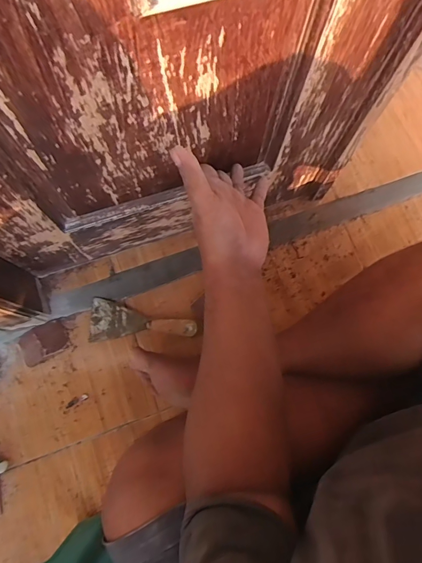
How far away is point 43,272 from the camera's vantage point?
0.593 metres

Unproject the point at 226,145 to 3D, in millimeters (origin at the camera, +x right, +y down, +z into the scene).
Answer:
(17, -157, 430)

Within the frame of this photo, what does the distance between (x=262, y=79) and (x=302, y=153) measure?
167 mm

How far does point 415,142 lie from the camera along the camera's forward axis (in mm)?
682

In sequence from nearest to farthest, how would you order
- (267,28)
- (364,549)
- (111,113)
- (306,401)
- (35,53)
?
(364,549) → (35,53) → (267,28) → (111,113) → (306,401)

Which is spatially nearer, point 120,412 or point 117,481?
point 117,481

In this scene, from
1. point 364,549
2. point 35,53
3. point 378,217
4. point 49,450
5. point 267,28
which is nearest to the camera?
point 364,549

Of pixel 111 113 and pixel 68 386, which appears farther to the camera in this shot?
pixel 68 386

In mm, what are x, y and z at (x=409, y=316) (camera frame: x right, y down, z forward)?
(230, 41, 434)

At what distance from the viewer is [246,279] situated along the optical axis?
0.367m

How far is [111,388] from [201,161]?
1.199ft

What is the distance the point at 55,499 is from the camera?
0.555 metres

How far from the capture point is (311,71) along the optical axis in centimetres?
35.1

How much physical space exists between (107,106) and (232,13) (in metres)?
0.121

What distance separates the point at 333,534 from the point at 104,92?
0.361m

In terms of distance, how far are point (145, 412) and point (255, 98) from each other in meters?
0.451

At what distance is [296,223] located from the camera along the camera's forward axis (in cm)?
64.4

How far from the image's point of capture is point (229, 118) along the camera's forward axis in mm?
383

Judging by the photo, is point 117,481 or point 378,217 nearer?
point 117,481

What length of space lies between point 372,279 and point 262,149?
0.223 meters

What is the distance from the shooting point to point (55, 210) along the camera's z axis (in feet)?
1.484

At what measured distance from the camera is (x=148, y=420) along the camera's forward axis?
56.2 cm

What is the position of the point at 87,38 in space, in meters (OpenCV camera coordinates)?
(-0.083, -0.164, 0.253)
